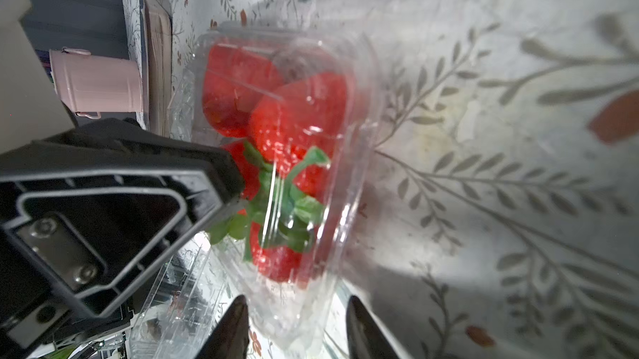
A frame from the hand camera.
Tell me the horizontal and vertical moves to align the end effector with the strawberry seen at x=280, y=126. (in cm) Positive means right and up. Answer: [-0.8, 6.4]
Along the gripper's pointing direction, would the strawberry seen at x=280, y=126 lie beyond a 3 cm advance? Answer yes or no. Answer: No
